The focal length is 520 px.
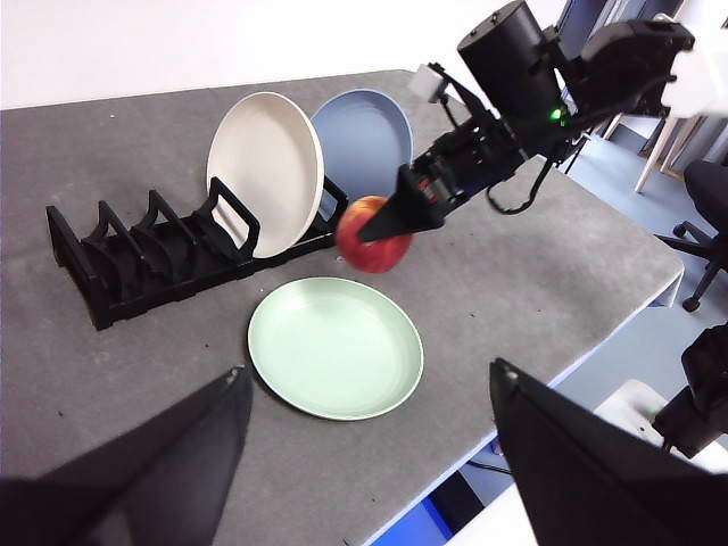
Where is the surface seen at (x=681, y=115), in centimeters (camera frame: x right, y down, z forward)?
(24.8, -12.7, 41.5)

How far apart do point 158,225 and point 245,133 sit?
0.159m

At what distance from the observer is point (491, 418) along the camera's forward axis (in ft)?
1.939

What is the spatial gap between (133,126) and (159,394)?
49.3cm

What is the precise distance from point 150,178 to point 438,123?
598 mm

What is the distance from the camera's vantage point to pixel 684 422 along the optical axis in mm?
635

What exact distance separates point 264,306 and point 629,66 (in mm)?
425

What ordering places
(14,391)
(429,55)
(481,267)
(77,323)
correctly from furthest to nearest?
(429,55), (481,267), (77,323), (14,391)

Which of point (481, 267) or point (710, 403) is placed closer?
point (710, 403)

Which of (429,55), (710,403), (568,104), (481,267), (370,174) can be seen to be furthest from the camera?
(429,55)

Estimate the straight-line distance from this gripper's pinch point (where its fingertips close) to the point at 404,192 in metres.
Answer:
0.379

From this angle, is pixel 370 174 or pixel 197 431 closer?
pixel 197 431

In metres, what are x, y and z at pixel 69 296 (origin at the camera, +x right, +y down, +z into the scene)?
(-0.328, 0.025, 0.564)

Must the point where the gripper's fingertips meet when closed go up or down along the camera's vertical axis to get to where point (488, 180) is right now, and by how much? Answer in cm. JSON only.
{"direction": "up", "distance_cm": 11.3}

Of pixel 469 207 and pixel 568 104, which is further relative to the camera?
pixel 469 207

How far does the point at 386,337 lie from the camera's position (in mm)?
622

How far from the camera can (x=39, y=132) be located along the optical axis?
2.453 feet

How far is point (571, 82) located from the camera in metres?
0.428

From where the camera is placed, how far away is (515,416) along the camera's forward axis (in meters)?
0.113

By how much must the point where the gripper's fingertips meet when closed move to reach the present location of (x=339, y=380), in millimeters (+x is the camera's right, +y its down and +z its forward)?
(-36, 91, 434)

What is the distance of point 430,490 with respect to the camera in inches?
20.26

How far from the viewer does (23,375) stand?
48.8 centimetres

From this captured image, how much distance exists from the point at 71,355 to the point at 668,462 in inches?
21.90

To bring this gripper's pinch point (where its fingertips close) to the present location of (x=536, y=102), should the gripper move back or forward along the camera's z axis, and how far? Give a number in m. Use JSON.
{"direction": "forward", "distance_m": 0.300}

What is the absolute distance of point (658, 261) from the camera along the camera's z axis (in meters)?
0.921

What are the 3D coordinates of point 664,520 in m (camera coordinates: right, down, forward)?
(0.038, 0.032, 0.068)

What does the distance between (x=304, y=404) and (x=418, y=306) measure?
22.5cm
